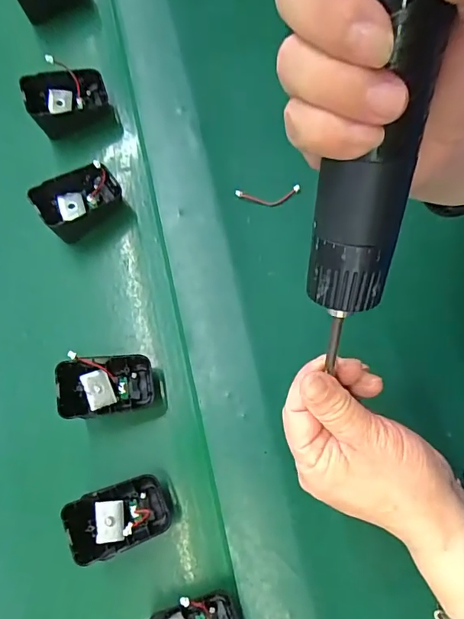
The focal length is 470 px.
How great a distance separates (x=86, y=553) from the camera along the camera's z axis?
301 millimetres

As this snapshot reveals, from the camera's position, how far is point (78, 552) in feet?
0.982

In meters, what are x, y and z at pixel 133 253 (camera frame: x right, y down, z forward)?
(-0.083, -0.044, 0.404)

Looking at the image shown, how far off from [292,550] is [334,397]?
14.9 centimetres

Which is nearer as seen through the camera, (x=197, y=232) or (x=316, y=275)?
(x=316, y=275)

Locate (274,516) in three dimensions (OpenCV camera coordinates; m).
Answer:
(0.030, 0.149, 0.321)

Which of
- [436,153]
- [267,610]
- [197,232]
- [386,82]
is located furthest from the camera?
[197,232]

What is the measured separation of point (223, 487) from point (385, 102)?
27.0cm

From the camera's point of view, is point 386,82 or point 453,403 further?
point 453,403

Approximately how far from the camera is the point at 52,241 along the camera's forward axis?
0.422m

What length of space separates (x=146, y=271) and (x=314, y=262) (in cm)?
22.1

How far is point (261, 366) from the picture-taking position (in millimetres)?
353

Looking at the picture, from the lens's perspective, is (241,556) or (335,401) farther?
(241,556)

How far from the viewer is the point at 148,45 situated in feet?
1.491

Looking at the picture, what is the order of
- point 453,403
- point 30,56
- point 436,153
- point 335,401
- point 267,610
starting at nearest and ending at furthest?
point 436,153 → point 335,401 → point 267,610 → point 453,403 → point 30,56

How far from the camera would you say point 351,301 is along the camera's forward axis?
20.3cm

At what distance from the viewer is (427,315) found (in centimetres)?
35.0

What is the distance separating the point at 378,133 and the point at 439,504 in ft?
0.563

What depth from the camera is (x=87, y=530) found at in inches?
12.13

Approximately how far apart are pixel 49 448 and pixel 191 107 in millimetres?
316

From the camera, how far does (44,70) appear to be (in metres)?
0.430

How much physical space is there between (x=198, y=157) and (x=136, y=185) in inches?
2.38

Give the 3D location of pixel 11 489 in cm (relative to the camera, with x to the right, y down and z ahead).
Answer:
(-17.9, 14.7, 36.2)
